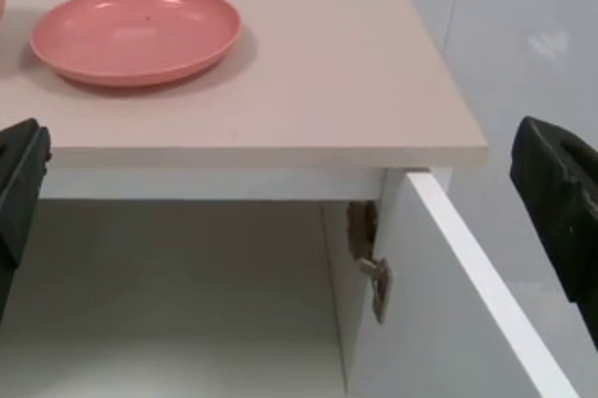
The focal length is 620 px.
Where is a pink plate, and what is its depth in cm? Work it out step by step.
Location: (137, 36)
Opposite edges: (32, 44), (240, 28)
Size in pixels = √((240 - 32)² + (44 - 28)²) = 209 px
Real size ≈ 16.5 cm
Distance from the camera = focal length · real size / size in pixels = 620 · 16.5 / 209 = 48.9 cm
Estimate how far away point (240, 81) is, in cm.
46.5
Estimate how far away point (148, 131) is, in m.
0.414
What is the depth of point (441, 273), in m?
0.372
